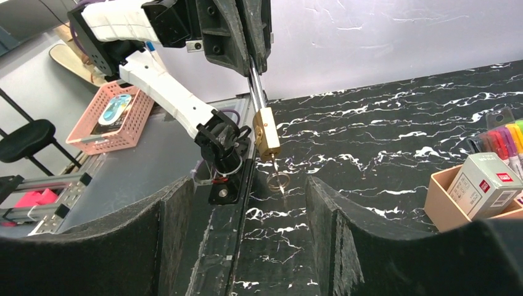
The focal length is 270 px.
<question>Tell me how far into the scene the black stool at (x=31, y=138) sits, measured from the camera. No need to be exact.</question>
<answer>about 152 centimeters</answer>
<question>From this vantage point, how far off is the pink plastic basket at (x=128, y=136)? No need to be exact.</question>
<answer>about 82 centimeters</answer>
